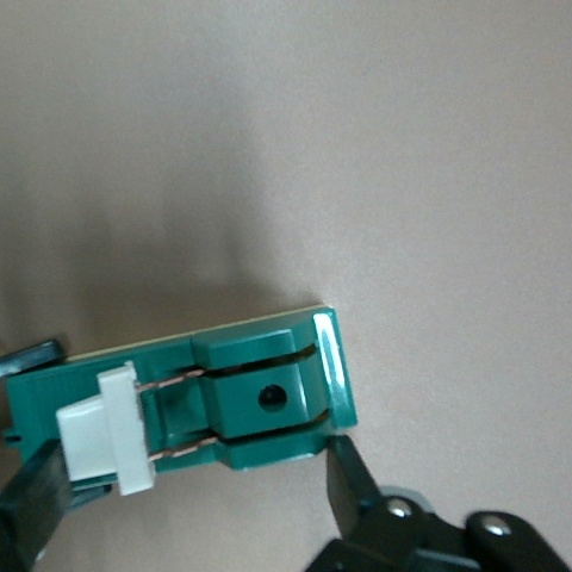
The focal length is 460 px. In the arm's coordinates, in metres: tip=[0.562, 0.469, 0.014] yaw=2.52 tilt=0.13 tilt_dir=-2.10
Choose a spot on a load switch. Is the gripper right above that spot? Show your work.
Load switch: at (203, 399)
Going straight down, the gripper lands at: (200, 455)
Gap right in the picture ≈ 0.002 m
Gap up in the picture ≈ 0.023 m
Picture right, in the arm's axes = (cos(yaw), sin(yaw)) = (cos(2.52), sin(2.52)) = (-0.813, 0.582)
Picture up, in the arm's axes = (-sin(yaw), cos(yaw)) = (-0.582, -0.813)
Move = gap right · picture right + gap up · picture up = 0.002 · (-0.813, 0.582) + 0.023 · (-0.582, -0.813) = (-0.015, -0.018) m
New position = tip + move = (0.562, 0.469) + (-0.015, -0.018) = (0.547, 0.451) m
Length of the move = √((-0.015)² + (-0.018)²) = 0.023 m
Lined up (within 0.02 m)? 0.023 ≥ 0.02, so no
